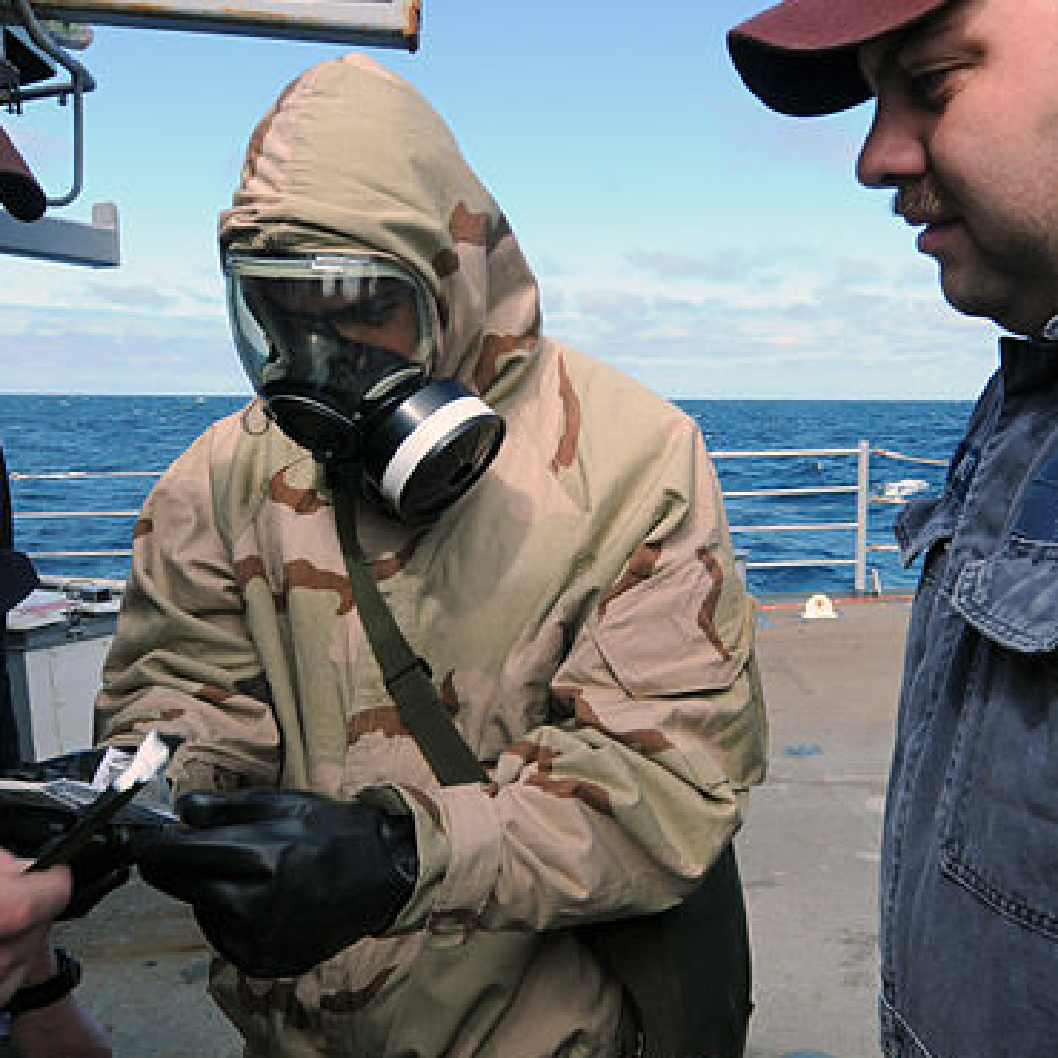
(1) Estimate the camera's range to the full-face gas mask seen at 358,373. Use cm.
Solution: 90.2 centimeters
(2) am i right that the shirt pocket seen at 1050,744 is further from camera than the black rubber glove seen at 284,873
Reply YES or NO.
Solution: NO
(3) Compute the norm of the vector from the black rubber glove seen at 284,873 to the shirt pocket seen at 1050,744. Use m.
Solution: 0.403 meters
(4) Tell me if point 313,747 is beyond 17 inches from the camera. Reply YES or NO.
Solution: YES
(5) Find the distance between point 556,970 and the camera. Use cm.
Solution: 90.4 centimeters
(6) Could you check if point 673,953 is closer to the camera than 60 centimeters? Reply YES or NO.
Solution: NO
